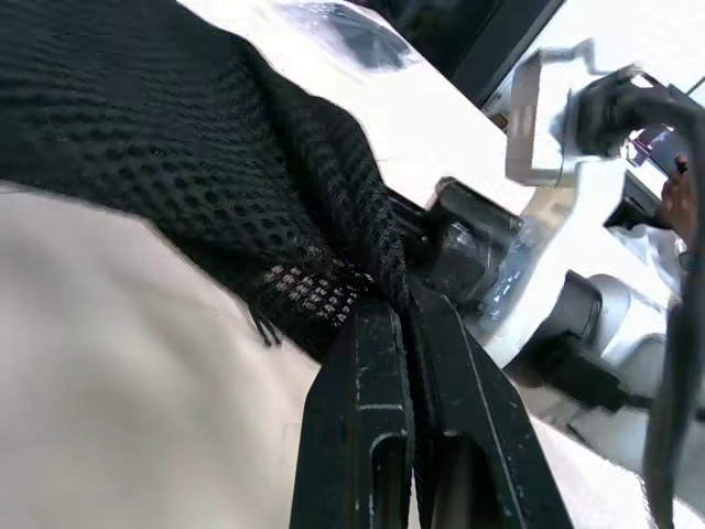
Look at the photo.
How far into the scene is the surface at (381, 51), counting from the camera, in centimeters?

56.5

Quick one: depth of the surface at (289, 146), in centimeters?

10.7

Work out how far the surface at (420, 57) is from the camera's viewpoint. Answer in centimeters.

72.5

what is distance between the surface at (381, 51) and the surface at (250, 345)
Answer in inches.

18.9

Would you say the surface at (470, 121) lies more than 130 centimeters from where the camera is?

Nope.

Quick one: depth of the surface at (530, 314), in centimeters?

13.1

